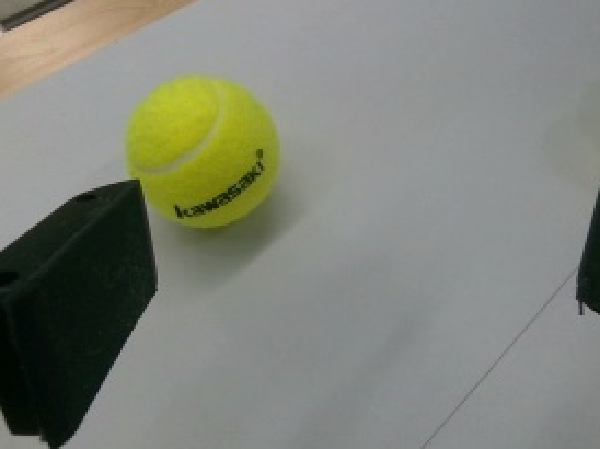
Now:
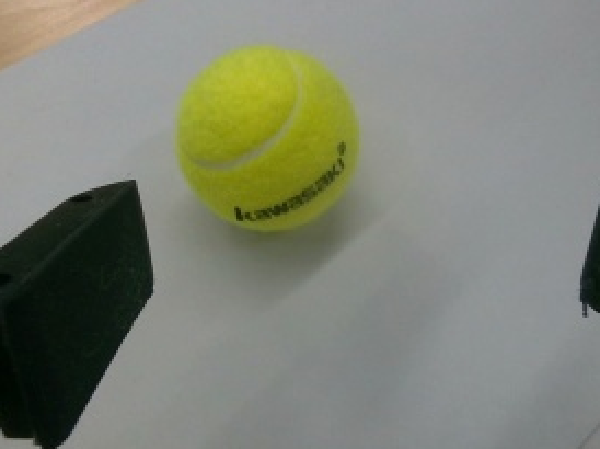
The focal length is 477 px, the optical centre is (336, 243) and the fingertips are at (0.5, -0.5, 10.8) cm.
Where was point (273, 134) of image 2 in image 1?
[199, 142]
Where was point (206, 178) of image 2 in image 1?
[148, 181]
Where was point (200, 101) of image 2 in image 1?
[141, 120]
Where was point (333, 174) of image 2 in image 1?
[254, 174]
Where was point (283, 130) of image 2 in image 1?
[207, 138]
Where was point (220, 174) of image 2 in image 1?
[158, 177]
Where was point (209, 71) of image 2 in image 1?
[148, 96]
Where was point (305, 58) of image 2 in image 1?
[227, 82]
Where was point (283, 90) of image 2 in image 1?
[207, 108]
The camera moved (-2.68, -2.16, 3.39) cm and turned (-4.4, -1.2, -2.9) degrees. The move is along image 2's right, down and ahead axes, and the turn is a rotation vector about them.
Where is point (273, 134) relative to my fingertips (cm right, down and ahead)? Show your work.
In image 1: (199, 142)
Lens distortion: small
Without the rotation = (199, 142) rotated by (4.4, 1.2, 2.9) degrees = (213, 97)
Parallax in x = 213 - 273 = -60 px
Pixels from centre = 213 - 336 = -123 px
Depth = (focal length × move right - pixels from centre × move ahead) / parallax = (477 × (-2.68) - (-123) × 3.39) / (-60) = (-1278.36 - (-416.97)) / (-60) = -861.39 / (-60) = 14.4 cm
Right of the camera = (x - centre x) × depth / focal length = (273 - 336) × 14.4 / 477 = -1.9 cm
Down from the camera = (y - centre y) × depth / focal length = (134 - 243) × 14.4 / 477 = -3.3 cm
Offset = (right, down, depth) - fingertips = (-1.9, -3.3, 14.4) - (0.5, -0.5, 10.8) = (-2.4, -2.8, 3.6) cm
Is that point where the fingertips would close? no
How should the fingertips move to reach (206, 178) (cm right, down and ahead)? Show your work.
In image 1: (148, 181)
Lens distortion: small
Without the rotation = (148, 181) rotated by (4.4, 1.2, 2.9) degrees = (161, 135)
Parallax in x = 161 - 206 = -45 px
Pixels from centre = 161 - 336 = -175 px
Depth = (focal length × move right - pixels from centre × move ahead) / parallax = (477 × (-2.68) - (-175) × 3.39) / (-45) = (-1278.36 - (-593.25)) / (-45) = -685.11 / (-45) = 15.2 cm
Right of the camera = (x - centre x) × depth / focal length = (206 - 336) × 15.2 / 477 = -4.1 cm
Down from the camera = (y - centre y) × depth / focal length = (178 - 243) × 15.2 / 477 = -2.1 cm
Offset = (right, down, depth) - fingertips = (-4.1, -2.1, 15.2) - (0.5, -0.5, 10.8) = (-4.6, -1.6, 4.4) cm
Is that point where the fingertips would close? no
